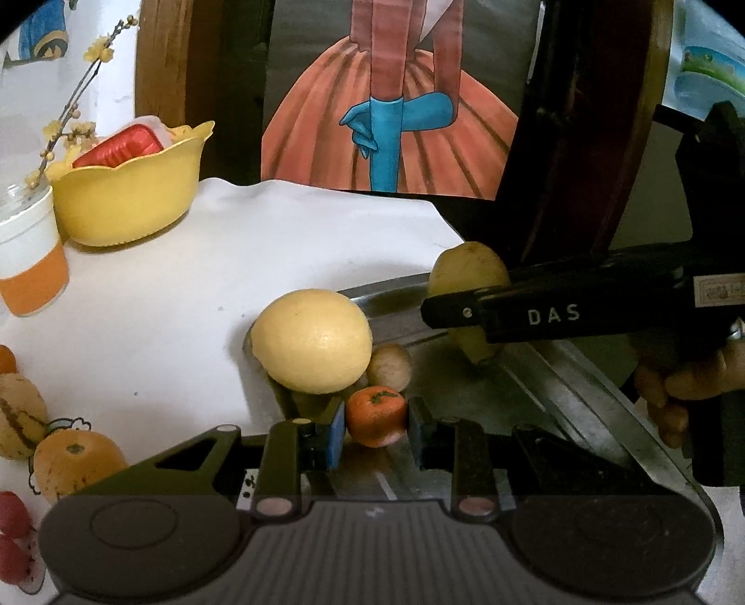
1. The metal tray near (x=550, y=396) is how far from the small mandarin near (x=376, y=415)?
about 129 mm
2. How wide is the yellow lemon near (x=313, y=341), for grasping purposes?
about 59 mm
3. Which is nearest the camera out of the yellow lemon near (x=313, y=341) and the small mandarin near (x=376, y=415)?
the small mandarin
